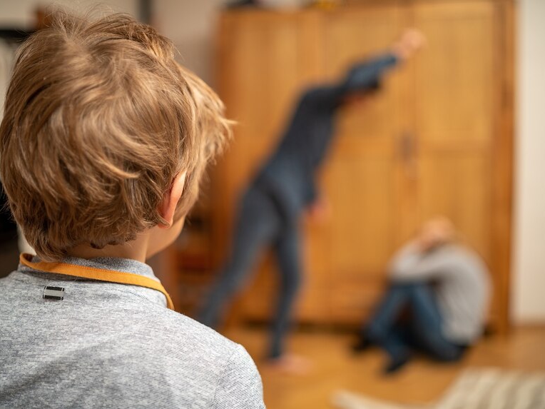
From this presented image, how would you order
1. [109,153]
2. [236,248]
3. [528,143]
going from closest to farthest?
[109,153] → [236,248] → [528,143]

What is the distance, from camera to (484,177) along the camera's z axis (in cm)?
324

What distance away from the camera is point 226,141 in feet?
2.90

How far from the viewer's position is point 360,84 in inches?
118

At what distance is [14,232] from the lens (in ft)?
4.85

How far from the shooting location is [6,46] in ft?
8.33

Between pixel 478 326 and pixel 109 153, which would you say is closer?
pixel 109 153

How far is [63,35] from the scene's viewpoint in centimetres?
65

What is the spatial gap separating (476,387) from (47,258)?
92.6 inches

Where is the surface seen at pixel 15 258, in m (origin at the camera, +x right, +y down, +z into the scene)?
(-0.64, 0.13, 1.44)

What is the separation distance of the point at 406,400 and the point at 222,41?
218cm

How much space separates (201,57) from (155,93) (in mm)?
3454

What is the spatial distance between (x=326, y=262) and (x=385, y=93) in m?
1.02

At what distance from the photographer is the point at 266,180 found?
294 centimetres

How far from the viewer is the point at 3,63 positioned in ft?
8.68

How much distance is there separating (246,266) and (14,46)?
1442mm

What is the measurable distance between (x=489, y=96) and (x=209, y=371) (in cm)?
298

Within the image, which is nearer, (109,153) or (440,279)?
(109,153)

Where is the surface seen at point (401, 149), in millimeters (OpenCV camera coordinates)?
(726, -308, 3298)

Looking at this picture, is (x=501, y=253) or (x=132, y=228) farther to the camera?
(x=501, y=253)

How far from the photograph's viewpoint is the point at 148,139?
614 millimetres

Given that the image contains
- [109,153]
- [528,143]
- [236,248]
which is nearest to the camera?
[109,153]

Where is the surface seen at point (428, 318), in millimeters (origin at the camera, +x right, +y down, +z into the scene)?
(802, 588, 3030)
